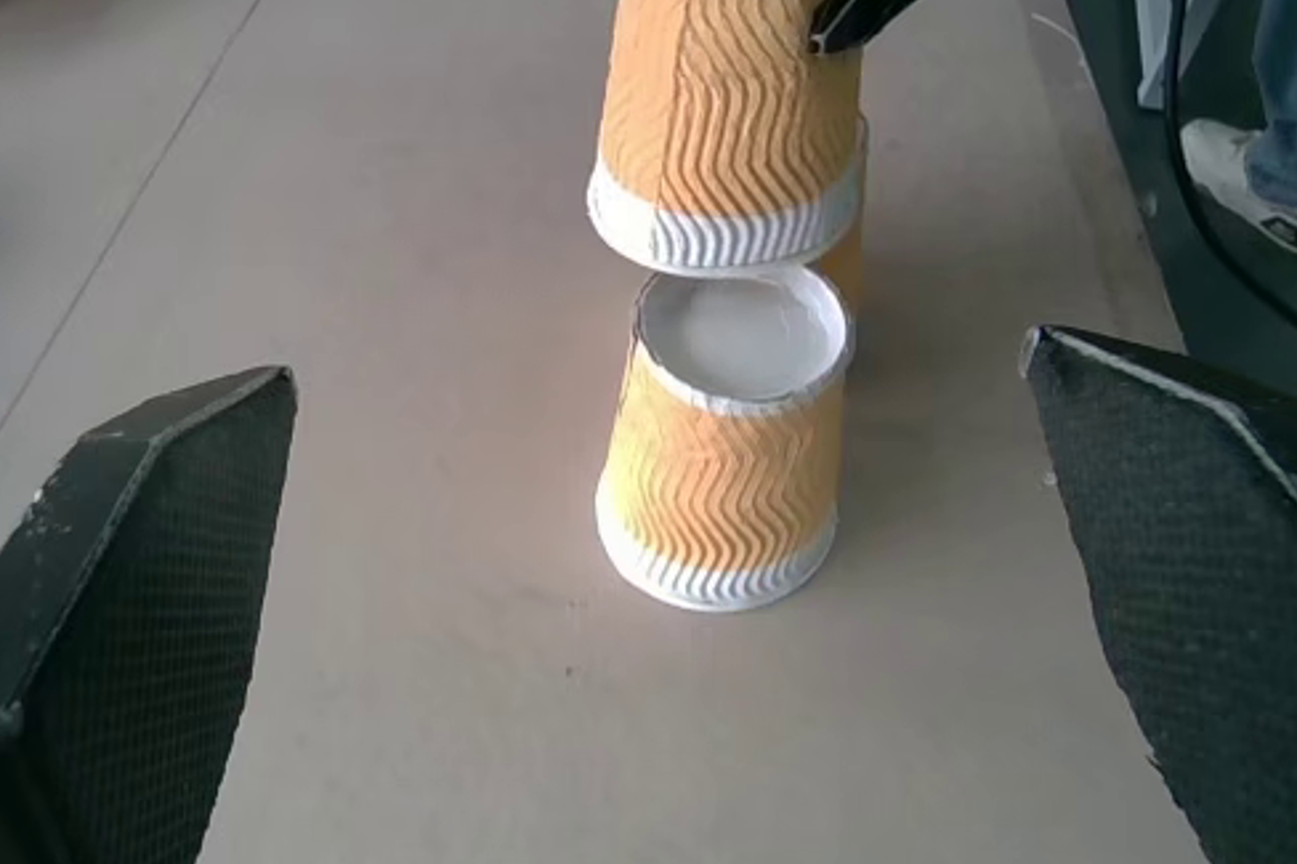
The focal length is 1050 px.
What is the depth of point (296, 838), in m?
0.255
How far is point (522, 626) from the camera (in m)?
0.291
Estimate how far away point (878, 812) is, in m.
0.253
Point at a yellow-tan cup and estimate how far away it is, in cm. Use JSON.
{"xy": [716, 498], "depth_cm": 26.7}
